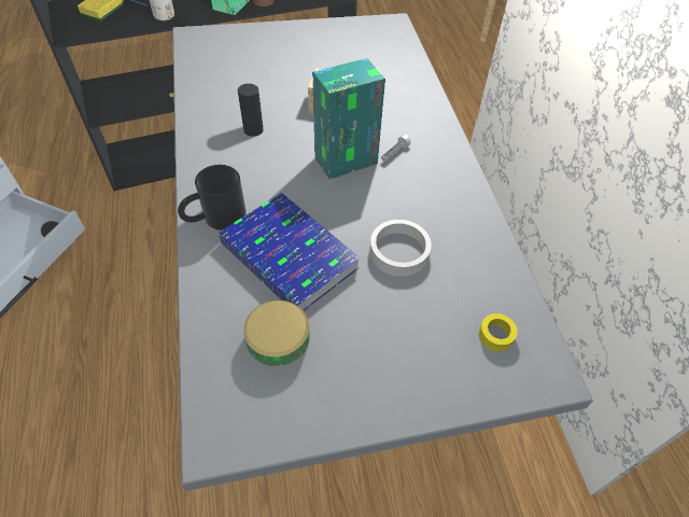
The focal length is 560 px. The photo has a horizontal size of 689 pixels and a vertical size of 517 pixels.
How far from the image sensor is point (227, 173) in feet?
2.831

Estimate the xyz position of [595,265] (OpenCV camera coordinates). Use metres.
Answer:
(0.506, 0.014, 1.099)

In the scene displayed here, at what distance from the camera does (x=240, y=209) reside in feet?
2.834

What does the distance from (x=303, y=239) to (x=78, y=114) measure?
1.526 metres

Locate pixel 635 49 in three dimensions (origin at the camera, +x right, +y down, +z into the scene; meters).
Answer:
(0.482, -0.347, 0.899)

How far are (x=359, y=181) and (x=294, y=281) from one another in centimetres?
24.7

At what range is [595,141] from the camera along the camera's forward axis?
104.2 centimetres

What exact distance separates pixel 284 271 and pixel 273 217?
106mm

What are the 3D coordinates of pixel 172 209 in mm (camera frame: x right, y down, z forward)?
(-527, -150, 1740)

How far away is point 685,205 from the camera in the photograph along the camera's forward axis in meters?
0.837

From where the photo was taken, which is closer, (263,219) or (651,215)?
(263,219)

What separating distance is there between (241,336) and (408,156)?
0.444m

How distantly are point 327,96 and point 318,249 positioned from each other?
224 millimetres

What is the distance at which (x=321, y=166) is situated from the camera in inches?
37.85

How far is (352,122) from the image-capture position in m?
0.872

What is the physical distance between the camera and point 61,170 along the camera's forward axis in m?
1.829

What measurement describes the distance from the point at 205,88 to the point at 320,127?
1.053 feet

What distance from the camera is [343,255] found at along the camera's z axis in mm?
818

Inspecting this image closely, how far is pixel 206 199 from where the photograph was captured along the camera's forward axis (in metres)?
0.825
